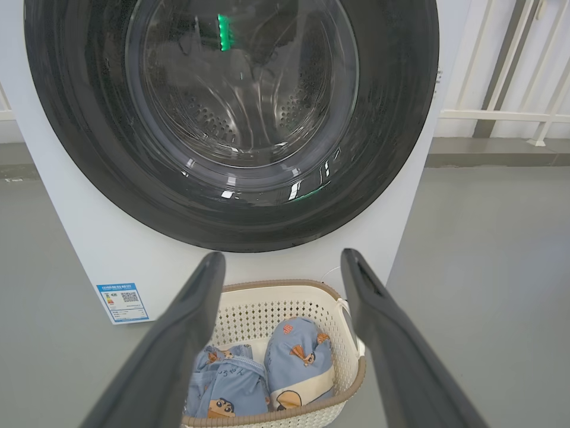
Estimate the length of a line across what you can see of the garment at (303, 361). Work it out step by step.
Actual span ~ 10.6 cm
Edge pixels: (266, 367), (331, 357)
Apparent span = sqrt((331 - 266)**2 + (367 - 357)**2) = 66 px
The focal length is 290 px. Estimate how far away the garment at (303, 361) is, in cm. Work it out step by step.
Depth = focal length * actual span / apparent span = 290 * 10.6 / 66 = 46.6 cm
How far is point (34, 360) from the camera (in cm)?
51.9
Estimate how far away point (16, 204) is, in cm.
97.3
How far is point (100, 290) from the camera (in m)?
0.514
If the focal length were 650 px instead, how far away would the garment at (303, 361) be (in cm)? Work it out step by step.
Depth = focal length * actual span / apparent span = 650 * 10.6 / 66 = 104.4 cm
